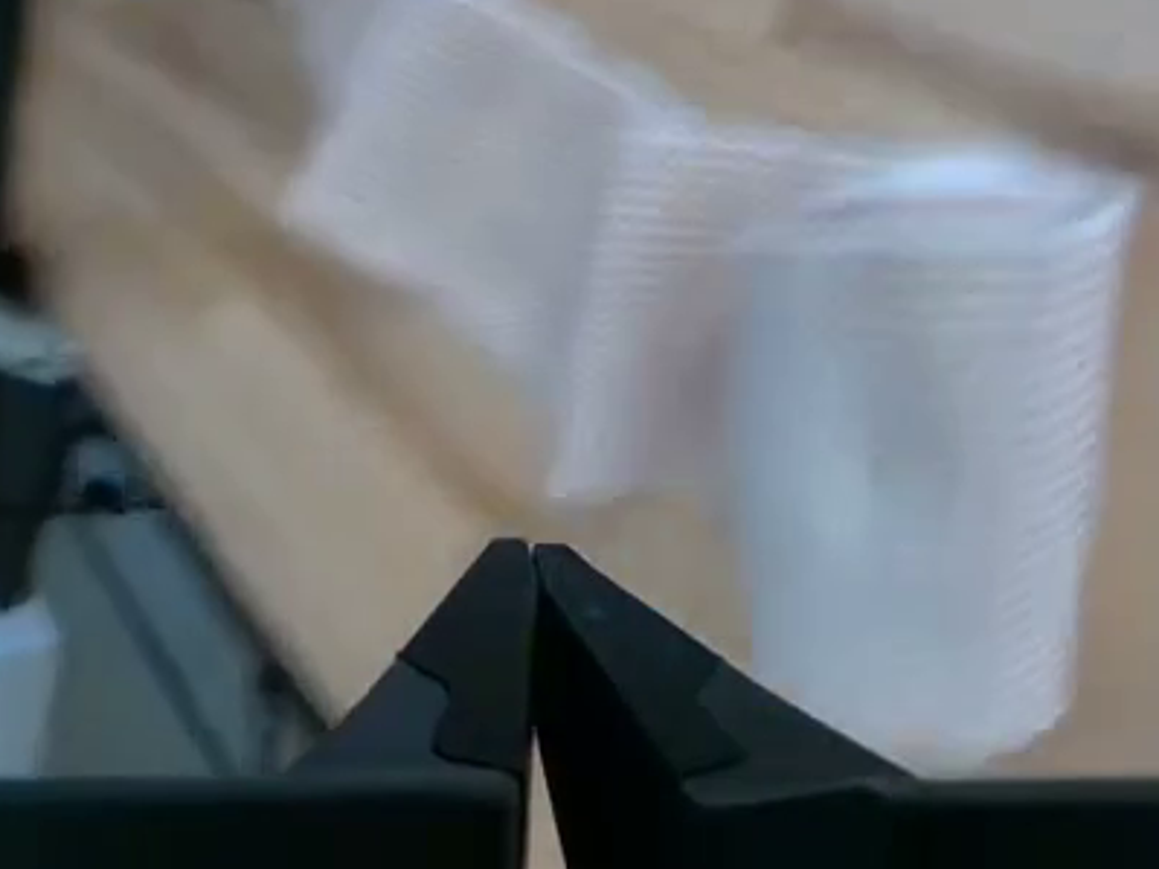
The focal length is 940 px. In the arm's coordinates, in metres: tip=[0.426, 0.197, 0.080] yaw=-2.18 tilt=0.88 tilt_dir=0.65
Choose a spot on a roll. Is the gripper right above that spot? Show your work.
Roll: at (922, 475)
Spot straight below the gripper: (882, 482)
Error right in the image ≈ 0.006 m
Error up in the image ≈ 0.002 m
Image right, in the arm's axes = (cos(yaw), sin(yaw)) = (cos(-2.18), sin(-2.18)) = (-0.572, -0.820)
Image up, in the arm's axes = (-sin(yaw), cos(yaw)) = (0.820, -0.572)
Move = error right · image right + error up · image up = 0.006 · (-0.572, -0.820) + 0.002 · (0.820, -0.572) = (-0.002, -0.006) m
Target = tip + move = (0.426, 0.197) + (-0.002, -0.006) = (0.424, 0.191) m
Length of the move = √((-0.002)² + (-0.006)²) = 0.006 m
Lined up (within 0.02 m)? 0.006 < 0.02, so yes
